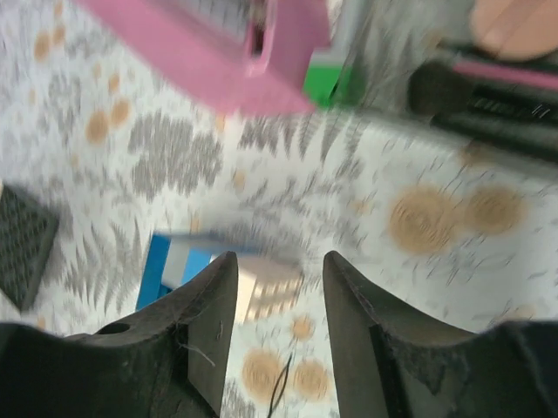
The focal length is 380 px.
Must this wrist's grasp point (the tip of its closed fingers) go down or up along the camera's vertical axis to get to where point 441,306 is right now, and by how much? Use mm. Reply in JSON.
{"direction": "down", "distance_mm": 42}

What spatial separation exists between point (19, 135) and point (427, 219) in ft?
1.770

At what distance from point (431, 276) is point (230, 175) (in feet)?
0.593

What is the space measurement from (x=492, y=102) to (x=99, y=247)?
1.276ft

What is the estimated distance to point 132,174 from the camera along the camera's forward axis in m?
0.394

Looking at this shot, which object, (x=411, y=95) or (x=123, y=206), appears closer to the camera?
(x=411, y=95)

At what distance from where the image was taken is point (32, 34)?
0.521 metres

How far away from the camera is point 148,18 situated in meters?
0.203

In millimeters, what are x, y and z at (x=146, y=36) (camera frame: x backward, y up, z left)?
(-220, 101, 77)

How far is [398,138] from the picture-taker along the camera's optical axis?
0.259 metres

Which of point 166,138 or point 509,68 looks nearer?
point 509,68

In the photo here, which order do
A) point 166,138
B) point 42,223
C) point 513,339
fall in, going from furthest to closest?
1. point 42,223
2. point 166,138
3. point 513,339

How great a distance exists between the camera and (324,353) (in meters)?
0.274

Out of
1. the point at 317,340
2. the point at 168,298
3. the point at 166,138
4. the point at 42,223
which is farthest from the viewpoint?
the point at 42,223

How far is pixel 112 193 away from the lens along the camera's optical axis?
1.340 feet

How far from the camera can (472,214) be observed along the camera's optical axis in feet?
0.764

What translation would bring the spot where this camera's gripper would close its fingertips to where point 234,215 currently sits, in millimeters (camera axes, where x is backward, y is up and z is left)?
(-176, 14, 39)

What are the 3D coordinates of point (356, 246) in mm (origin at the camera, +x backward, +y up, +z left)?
(-269, -27, -55)

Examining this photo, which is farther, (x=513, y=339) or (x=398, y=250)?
(x=398, y=250)

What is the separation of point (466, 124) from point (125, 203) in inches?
12.79

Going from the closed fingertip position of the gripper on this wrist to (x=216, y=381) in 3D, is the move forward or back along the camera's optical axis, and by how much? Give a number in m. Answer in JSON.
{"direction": "back", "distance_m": 0.046}

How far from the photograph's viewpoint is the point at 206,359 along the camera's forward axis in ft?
0.293

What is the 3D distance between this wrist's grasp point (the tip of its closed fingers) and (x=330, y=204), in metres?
0.140

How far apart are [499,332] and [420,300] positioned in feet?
0.747

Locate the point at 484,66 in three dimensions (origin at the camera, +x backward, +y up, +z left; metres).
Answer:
(-0.230, 0.087, -0.126)

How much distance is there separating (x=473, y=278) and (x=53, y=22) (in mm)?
572

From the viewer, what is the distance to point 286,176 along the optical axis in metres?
0.302
